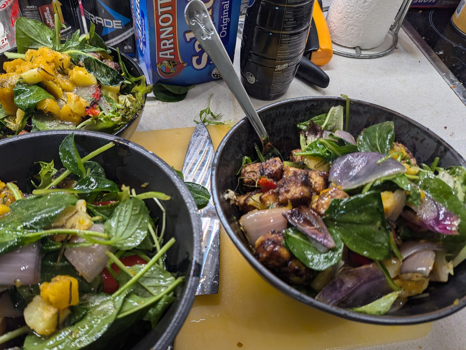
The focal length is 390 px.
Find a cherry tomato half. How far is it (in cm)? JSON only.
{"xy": [110, 278], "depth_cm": 23.7}
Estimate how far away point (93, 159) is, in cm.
26.7
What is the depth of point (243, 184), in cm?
30.8
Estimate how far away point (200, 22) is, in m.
0.30
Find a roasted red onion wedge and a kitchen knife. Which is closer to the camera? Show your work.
Roasted red onion wedge: at (355, 287), depth ≈ 24.3 cm
Kitchen knife: at (207, 214), depth ≈ 33.1 cm
Depths: 24.3 < 33.1
Closer: roasted red onion wedge
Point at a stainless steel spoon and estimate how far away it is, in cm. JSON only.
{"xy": [225, 67], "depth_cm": 30.9}
